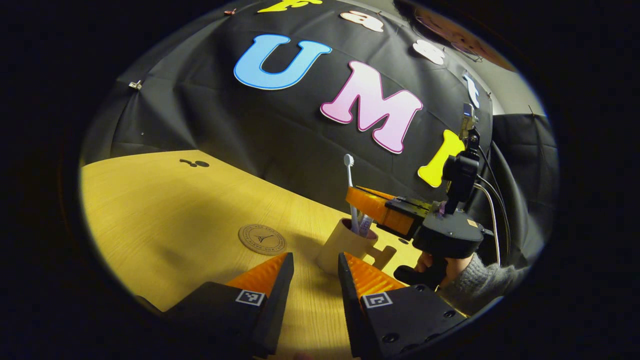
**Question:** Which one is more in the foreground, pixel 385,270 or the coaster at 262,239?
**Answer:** the coaster at 262,239

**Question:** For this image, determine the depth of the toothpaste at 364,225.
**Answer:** about 0.269 metres

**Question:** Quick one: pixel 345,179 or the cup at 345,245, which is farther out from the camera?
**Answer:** pixel 345,179

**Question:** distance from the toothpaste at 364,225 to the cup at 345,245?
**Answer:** about 0.054 metres

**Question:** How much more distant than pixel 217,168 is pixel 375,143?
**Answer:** about 0.074 metres

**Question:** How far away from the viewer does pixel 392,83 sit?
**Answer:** about 0.449 metres

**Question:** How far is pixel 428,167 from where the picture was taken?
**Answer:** about 0.597 metres

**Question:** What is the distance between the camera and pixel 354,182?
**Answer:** about 0.601 metres

